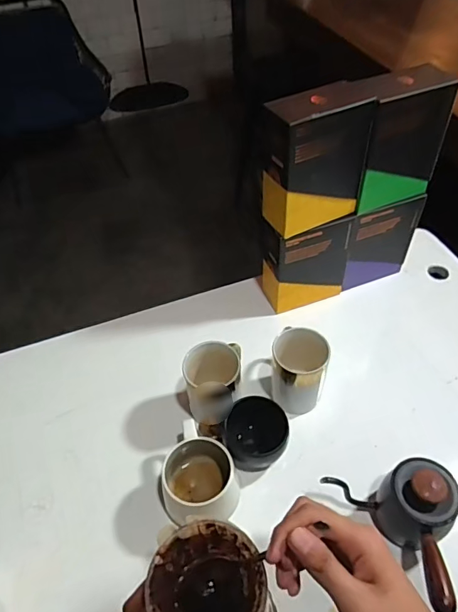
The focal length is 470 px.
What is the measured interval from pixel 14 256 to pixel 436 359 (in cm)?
221.8

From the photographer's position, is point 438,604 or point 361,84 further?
point 361,84

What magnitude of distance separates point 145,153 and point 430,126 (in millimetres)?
2333

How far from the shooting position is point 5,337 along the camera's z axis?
6.551 feet

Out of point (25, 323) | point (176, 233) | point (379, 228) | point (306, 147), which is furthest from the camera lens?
point (176, 233)

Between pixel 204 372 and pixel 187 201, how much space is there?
1.85m

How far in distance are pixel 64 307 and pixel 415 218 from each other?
70.34 inches

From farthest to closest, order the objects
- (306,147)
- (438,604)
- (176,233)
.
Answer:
(176,233), (306,147), (438,604)

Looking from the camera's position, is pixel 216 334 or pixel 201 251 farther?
pixel 201 251

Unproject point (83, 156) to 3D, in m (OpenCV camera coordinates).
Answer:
(-0.817, -0.835, 2.605)

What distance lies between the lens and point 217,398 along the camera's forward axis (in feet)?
1.90

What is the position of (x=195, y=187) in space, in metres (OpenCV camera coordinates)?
(-0.170, -0.600, 2.358)

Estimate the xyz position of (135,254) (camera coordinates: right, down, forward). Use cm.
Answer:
(-46.5, -25.8, 232.1)

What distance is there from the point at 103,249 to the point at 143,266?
241mm

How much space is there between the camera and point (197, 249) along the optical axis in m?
2.26

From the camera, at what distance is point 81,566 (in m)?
0.53

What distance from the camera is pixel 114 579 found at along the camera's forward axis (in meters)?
0.52

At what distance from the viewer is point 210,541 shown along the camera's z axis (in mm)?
403

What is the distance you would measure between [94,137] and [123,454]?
2.46 m

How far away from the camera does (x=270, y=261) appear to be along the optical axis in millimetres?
699

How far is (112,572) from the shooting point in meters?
0.52

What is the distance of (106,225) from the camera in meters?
2.41

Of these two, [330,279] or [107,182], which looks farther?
[107,182]
